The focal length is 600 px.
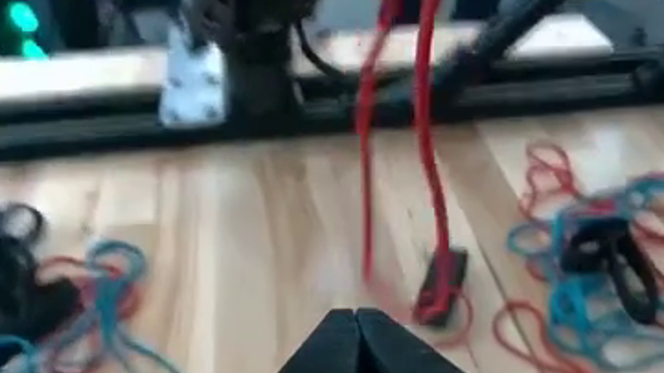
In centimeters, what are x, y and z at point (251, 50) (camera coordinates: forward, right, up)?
(45.5, -6.1, 10.1)

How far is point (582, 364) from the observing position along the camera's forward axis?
0.327 metres

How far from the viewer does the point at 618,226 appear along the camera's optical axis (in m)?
0.381

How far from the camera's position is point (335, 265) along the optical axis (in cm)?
38.8

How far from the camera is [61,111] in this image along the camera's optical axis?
514mm

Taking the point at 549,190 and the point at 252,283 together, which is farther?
the point at 549,190

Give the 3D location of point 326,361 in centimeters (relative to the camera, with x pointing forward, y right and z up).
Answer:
(8.0, -0.1, -2.4)

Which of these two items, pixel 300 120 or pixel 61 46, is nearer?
pixel 300 120

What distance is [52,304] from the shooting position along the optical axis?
33.3 cm

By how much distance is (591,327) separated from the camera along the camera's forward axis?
344mm

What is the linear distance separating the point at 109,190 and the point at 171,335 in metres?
0.156

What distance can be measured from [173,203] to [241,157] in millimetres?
71

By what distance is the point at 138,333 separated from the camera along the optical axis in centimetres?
34.5

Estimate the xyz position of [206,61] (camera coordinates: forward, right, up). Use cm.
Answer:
(55.8, -11.6, 11.5)

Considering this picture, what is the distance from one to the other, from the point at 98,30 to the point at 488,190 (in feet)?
6.294

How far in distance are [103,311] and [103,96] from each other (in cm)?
24.4

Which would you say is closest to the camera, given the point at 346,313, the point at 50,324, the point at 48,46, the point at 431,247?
the point at 346,313

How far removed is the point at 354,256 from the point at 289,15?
178 mm

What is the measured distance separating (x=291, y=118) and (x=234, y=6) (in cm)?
10.7

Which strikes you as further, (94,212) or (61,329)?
(94,212)

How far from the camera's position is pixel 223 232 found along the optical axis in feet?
1.354

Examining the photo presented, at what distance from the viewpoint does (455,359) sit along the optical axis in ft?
1.084

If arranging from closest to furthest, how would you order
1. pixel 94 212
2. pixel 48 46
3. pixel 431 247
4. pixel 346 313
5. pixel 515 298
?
pixel 346 313, pixel 515 298, pixel 431 247, pixel 94 212, pixel 48 46
